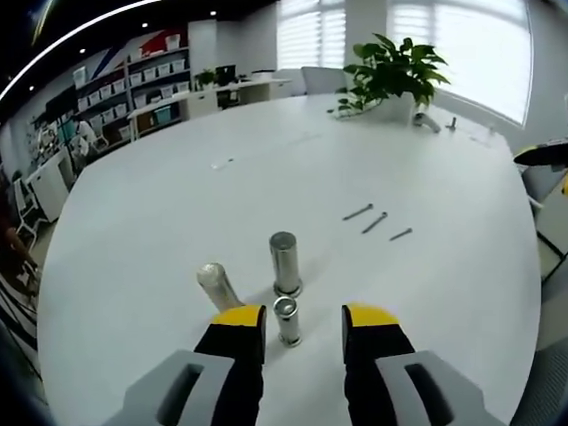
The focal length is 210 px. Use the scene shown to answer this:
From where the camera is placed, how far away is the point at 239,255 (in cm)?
22.3

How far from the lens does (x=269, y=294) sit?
0.606 feet

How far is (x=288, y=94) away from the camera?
2918 mm

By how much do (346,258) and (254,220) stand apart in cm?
12.2

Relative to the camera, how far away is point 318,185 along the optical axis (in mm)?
323

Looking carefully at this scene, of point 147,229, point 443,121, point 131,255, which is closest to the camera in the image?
point 131,255

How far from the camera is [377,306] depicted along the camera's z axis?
6.47 inches

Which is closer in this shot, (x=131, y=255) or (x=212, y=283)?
(x=212, y=283)

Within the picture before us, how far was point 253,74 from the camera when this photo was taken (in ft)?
10.321

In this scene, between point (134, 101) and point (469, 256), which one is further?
point (134, 101)

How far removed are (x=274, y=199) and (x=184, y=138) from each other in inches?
18.30

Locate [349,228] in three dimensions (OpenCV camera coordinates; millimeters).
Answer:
(79, 19, 246)

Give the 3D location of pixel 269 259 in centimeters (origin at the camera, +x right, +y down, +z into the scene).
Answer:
(-1.5, 4.8, 21.7)

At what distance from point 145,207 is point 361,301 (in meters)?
0.346

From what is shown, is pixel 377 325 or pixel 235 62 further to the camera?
pixel 235 62

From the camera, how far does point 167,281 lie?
0.642 ft

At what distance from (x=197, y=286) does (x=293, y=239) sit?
0.383 ft

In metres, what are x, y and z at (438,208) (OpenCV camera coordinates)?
(0.239, -0.007, 0.265)

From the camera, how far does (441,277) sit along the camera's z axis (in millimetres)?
175

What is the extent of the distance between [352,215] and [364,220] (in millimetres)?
17

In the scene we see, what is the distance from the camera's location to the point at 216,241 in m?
0.241

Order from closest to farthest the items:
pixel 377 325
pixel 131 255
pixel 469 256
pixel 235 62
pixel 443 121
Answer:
pixel 377 325 → pixel 469 256 → pixel 131 255 → pixel 443 121 → pixel 235 62

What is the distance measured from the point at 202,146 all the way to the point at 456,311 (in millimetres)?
593
